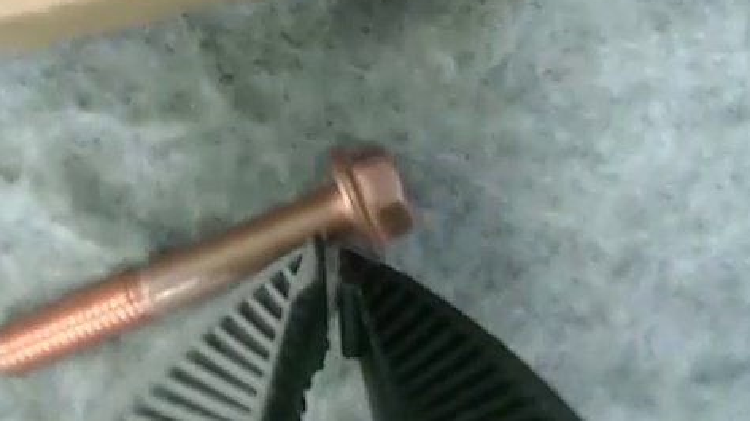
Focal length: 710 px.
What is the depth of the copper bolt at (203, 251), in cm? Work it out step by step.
Real size: about 7.1 cm
Endpoints: (1, 324), (401, 181)
Size in pixels = sqrt((401 - 1)^2 + (324 - 181)^2) = 425 px
Depth = focal length * real size / size in pixels = 710 * 7.1 / 425 = 11.9 cm
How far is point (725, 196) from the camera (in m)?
0.133
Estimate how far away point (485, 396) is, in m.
0.092
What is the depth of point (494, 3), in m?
0.126
